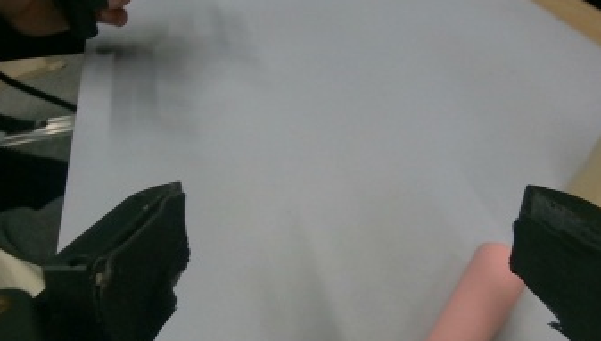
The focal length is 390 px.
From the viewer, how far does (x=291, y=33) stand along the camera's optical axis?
0.42 meters

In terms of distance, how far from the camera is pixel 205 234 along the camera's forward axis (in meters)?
0.25

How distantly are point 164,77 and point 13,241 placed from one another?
0.635 feet

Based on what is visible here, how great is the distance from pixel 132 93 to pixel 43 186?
0.14m

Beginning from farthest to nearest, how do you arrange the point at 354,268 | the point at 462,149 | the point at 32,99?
1. the point at 32,99
2. the point at 462,149
3. the point at 354,268

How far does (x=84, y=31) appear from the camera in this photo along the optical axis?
338 mm

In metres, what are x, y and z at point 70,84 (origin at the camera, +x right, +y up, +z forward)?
(-0.865, 0.322, 1.482)

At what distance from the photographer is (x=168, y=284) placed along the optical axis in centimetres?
8.3

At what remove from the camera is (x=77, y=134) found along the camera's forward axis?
12.61 inches

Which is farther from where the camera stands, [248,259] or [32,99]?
[32,99]

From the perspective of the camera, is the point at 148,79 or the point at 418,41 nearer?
the point at 148,79

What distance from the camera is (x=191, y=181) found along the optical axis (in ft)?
0.92

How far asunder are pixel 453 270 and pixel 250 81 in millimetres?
238

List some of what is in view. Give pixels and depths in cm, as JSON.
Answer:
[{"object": "pink handle", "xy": [461, 331], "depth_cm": 17.8}]

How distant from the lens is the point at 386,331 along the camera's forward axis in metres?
0.20

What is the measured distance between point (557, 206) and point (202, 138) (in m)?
0.27

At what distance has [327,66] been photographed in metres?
0.37

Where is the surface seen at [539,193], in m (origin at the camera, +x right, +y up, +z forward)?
(0.051, -0.005, 0.081)
